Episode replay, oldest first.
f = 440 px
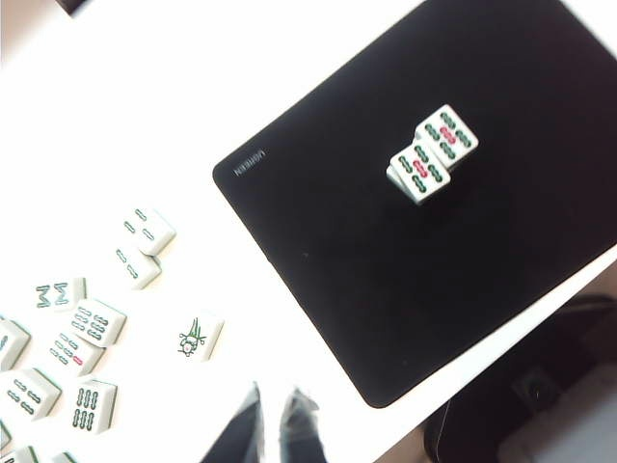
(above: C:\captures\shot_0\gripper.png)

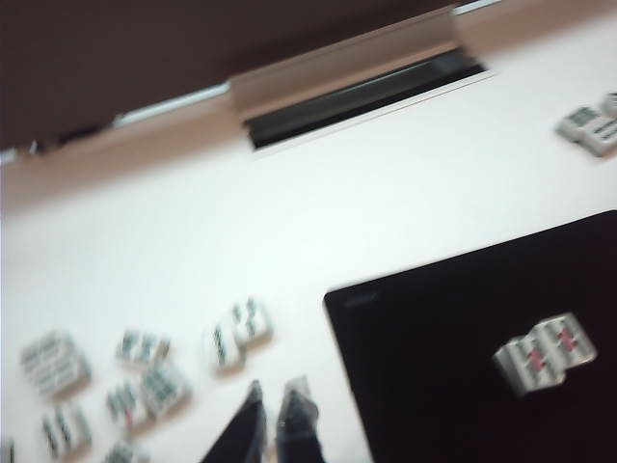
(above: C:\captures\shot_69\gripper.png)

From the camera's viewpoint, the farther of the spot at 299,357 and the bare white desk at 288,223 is the bare white desk at 288,223.
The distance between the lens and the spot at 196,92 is 67 cm.
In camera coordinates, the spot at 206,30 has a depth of 60 cm.
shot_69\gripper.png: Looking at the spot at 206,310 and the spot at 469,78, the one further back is the spot at 469,78.
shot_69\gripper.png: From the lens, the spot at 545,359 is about 38 cm away.
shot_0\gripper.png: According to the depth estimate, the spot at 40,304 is 45 cm from the camera.
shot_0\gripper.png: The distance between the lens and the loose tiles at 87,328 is 44 cm.
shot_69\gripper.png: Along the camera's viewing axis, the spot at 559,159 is 56 cm out.
